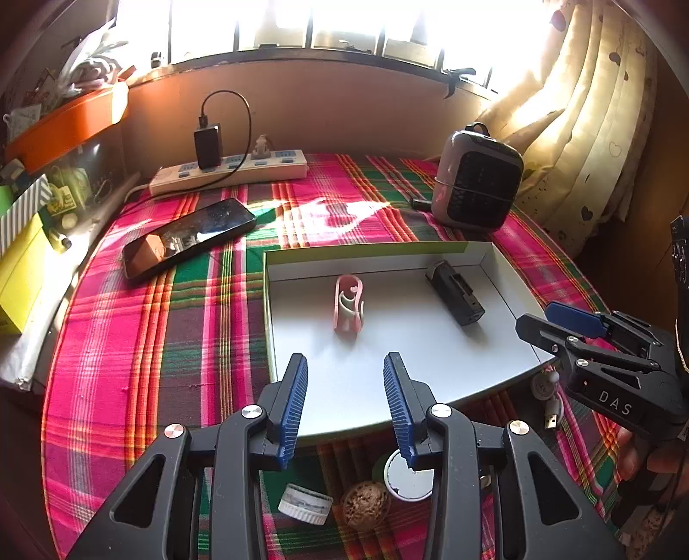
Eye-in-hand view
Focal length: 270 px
Prompt: i need the depth for the surface at [475, 256]
A: 27 cm
B: 43 cm
Response: A

Prompt: Looking at this photo, what's the depth of the surface at [458, 147]?
A: 16 cm
B: 43 cm
C: 26 cm
Response: C

Prompt: From the surface at [475, 256], how far is the surface at [458, 147]?
A: 24 cm
B: 13 cm
Response: B

Prompt: Looking at this photo, what's the depth of the surface at [125, 218]?
A: 7 cm
B: 29 cm
C: 3 cm
D: 14 cm
Response: B

Prompt: what is distance of the surface at [529, 449] to the camera
A: 18 cm
B: 32 cm
C: 5 cm
D: 10 cm
Response: C

Prompt: What depth does the camera see the surface at [355, 272] at?
A: 25 cm
B: 50 cm
Response: A

